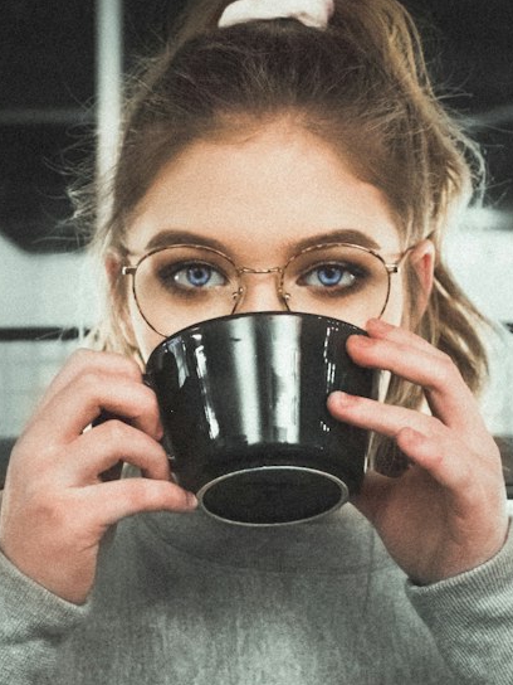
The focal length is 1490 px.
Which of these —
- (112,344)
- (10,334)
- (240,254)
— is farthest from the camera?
(10,334)

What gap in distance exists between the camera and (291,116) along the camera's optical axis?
1130 mm

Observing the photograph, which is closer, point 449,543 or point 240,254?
point 449,543

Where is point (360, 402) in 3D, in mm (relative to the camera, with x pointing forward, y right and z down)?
(773, 54, 31)

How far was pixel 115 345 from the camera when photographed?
1.24 m

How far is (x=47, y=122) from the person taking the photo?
2349 mm

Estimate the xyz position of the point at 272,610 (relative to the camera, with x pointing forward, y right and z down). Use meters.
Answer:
(1.11, 0.01, 0.20)

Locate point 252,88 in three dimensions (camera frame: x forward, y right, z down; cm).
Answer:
(115, 0, -19)

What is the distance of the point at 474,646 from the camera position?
0.83 metres

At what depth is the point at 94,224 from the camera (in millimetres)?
1438

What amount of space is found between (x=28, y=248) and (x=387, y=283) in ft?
4.44

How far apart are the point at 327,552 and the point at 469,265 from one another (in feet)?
3.81

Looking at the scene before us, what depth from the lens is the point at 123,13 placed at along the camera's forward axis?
2358mm

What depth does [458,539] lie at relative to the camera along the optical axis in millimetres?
844

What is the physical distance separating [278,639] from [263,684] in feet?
0.12

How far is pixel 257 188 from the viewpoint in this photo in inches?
41.4

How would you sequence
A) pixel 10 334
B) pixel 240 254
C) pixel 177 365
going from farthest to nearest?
1. pixel 10 334
2. pixel 240 254
3. pixel 177 365

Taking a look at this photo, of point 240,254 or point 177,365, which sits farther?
point 240,254

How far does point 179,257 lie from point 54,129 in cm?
138

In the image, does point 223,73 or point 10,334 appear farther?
point 10,334

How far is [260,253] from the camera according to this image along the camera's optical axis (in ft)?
3.31

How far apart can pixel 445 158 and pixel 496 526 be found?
1.76 feet

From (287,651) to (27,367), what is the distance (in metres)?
1.23
